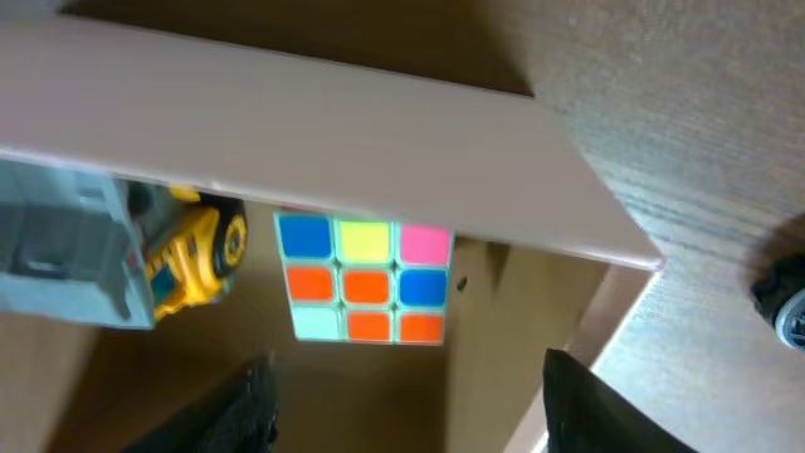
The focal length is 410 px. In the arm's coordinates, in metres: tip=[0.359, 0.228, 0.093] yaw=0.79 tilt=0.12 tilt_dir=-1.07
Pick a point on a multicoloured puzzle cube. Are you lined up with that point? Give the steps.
Multicoloured puzzle cube: at (367, 268)
Going straight down, the gripper lands at: (404, 262)
Error right in the picture ~ -0.012 m
Error up in the picture ~ -0.003 m
Picture right, in the arm's axes = (cos(yaw), sin(yaw)) = (cos(0.79), sin(0.79)) = (0.704, 0.710)
Picture up, in the arm's axes = (-sin(yaw), cos(yaw)) = (-0.710, 0.704)
Move = error right * picture right + error up * picture up = -0.012 * (0.704, 0.710) + (-0.003) * (-0.710, 0.704) = (-0.006, -0.011) m
Target = tip + move = (0.359, 0.228) + (-0.006, -0.011) = (0.353, 0.217) m
Distance to move = sqrt((-0.006)**2 + (-0.011)**2) = 0.013 m
Lined up (within 0.02 m)? 0.013 < 0.02, so yes
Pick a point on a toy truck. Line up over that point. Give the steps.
Toy truck: at (121, 249)
Going straight down, the gripper lands at: (404, 262)
Error right in the picture ~ -0.083 m
Error up in the picture ~ 0.011 m
Picture right, in the arm's axes = (cos(yaw), sin(yaw)) = (cos(0.79), sin(0.79)) = (0.704, 0.710)
Picture up, in the arm's axes = (-sin(yaw), cos(yaw)) = (-0.710, 0.704)
Move = error right * picture right + error up * picture up = -0.083 * (0.704, 0.710) + 0.011 * (-0.710, 0.704) = (-0.066, -0.051) m
Target = tip + move = (0.359, 0.228) + (-0.066, -0.051) = (0.293, 0.177) m
Distance to move = sqrt((-0.066)**2 + (-0.051)**2) = 0.083 m
Lined up before the move (within 0.02 m)? 0.083 >= 0.02, so no
